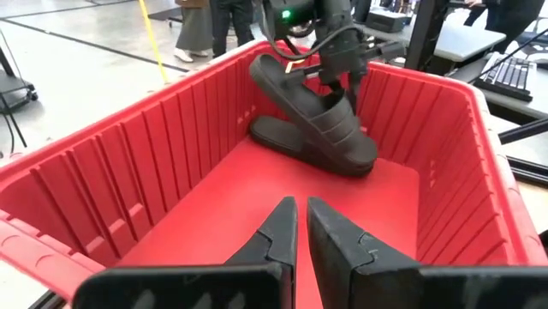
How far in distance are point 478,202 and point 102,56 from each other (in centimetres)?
354.1

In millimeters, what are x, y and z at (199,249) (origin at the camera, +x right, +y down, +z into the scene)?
(-112, 136, 408)

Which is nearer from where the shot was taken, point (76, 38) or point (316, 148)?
point (316, 148)

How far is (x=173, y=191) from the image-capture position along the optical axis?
0.439m

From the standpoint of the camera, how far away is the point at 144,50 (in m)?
3.171

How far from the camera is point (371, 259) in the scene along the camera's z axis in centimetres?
6.0

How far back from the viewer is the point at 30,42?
3.031 m

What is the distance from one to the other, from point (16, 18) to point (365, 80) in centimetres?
495.0

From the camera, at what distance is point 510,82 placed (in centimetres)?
85.7

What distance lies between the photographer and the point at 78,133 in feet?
0.897

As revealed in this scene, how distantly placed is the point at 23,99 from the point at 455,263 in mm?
2774

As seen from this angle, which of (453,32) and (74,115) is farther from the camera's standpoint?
(74,115)

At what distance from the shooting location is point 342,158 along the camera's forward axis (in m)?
0.477

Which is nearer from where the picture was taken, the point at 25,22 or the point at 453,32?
the point at 453,32

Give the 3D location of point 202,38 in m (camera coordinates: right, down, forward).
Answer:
(-0.745, -1.201, 2.790)

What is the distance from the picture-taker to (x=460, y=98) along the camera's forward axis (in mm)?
480

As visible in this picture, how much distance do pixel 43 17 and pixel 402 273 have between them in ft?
17.089

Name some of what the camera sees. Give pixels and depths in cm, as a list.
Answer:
- slide (312,120): 41.9 cm
